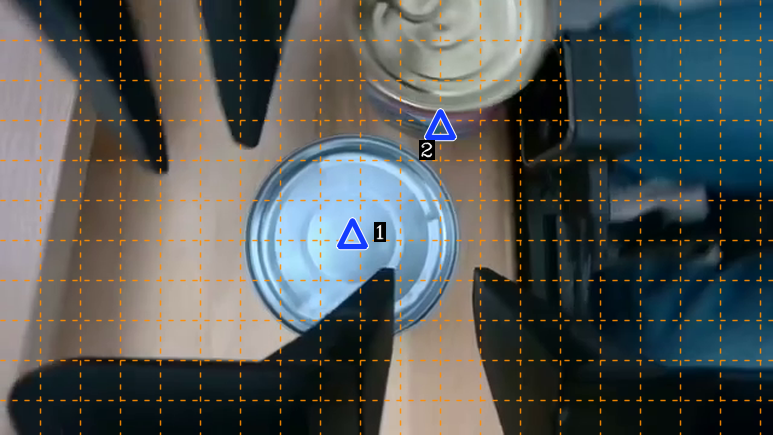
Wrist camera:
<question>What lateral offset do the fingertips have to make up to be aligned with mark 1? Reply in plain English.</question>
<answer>I need to move sideways to line up with mark 1, and the move is 0.024 meters to the left.</answer>
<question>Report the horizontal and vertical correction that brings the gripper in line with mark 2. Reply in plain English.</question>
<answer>The planar move that aligns the end effector with mark 2 is 0.011 meters to the right and 0.037 meters up.</answer>
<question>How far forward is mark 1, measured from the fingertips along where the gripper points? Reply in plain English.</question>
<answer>To be level with mark 1, the gripper must still advance 0.037 meters.</answer>
